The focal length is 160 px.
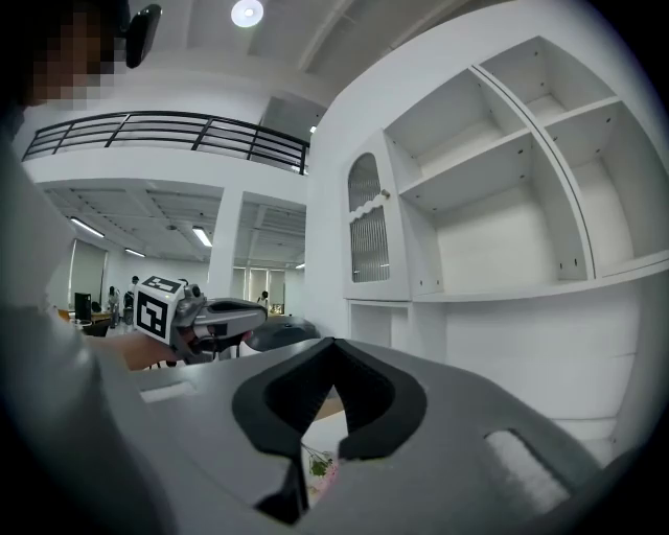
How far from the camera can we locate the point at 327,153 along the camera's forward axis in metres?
1.45

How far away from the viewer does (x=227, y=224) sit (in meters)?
1.36

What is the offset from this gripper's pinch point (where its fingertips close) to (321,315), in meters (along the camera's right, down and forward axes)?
(-0.114, 0.388, 1.227)

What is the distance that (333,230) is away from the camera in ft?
4.09

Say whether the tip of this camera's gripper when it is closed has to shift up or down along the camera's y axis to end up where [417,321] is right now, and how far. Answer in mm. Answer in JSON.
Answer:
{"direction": "down", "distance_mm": 103}

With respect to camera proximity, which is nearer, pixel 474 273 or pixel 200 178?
pixel 474 273

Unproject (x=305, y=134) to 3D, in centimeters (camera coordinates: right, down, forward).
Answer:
(-71.4, -314.3, 314.4)

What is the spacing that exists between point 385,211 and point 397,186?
0.09 m

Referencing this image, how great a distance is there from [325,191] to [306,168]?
40.05 inches

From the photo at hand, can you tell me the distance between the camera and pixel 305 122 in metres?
2.90

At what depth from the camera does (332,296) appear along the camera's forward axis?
3.906 ft

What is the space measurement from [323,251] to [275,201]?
96.6 centimetres

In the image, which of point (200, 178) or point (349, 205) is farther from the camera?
point (200, 178)

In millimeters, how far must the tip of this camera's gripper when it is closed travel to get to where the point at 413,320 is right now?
361

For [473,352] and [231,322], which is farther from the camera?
[473,352]

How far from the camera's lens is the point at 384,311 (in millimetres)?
700

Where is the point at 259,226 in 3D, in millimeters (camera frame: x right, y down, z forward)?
(-1284, -651, 2497)

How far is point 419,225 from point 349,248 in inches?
10.66

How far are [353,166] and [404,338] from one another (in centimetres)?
79.7

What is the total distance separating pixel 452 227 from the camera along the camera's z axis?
1.619 ft

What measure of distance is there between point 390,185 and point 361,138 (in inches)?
33.89

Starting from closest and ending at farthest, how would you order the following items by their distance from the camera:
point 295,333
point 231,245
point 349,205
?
point 349,205, point 295,333, point 231,245

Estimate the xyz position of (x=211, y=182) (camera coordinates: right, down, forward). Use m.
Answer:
(-1.290, -0.858, 1.289)

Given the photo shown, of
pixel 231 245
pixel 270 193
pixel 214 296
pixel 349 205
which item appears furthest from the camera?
pixel 270 193

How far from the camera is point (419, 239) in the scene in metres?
0.46

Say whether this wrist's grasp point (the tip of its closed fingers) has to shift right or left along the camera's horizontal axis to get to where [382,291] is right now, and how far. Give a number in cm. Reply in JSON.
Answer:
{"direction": "right", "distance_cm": 14.8}

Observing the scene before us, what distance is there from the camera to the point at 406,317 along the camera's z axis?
64.9 centimetres
